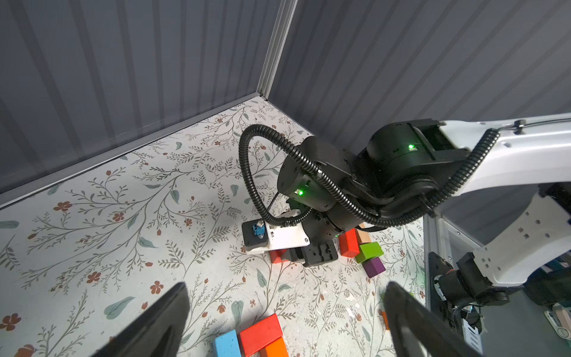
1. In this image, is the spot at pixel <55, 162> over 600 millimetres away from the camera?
No.
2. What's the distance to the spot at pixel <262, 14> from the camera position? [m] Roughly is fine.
0.58
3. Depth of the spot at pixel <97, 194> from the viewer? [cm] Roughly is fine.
34
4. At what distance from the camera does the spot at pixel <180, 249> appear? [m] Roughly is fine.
0.34
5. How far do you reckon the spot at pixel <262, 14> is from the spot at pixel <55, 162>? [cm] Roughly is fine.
59
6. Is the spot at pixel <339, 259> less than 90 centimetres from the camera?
Yes.
